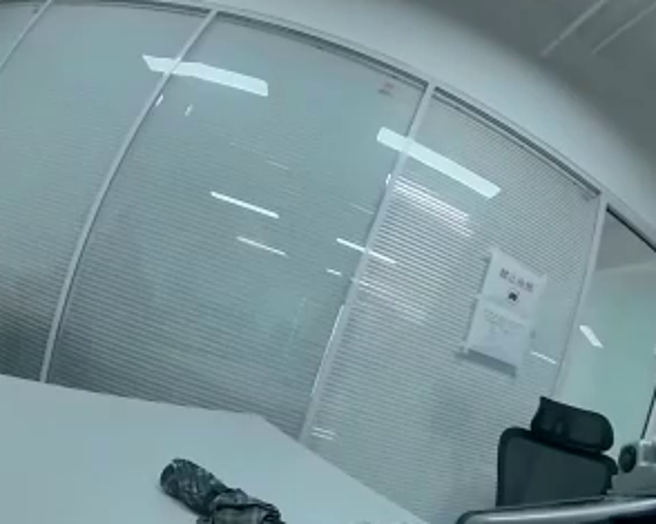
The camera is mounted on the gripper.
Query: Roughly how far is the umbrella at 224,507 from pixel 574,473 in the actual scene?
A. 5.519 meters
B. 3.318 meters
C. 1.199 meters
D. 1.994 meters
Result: C. 1.199 meters
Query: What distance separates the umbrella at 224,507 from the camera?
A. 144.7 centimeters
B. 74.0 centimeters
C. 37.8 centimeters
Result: C. 37.8 centimeters
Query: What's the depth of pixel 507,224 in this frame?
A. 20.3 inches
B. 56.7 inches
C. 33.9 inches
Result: B. 56.7 inches
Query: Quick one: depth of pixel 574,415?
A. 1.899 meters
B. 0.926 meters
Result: B. 0.926 meters
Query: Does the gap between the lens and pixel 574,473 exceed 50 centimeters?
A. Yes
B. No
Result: A. Yes
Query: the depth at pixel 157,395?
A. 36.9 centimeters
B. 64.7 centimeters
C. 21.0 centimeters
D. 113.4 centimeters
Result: D. 113.4 centimeters
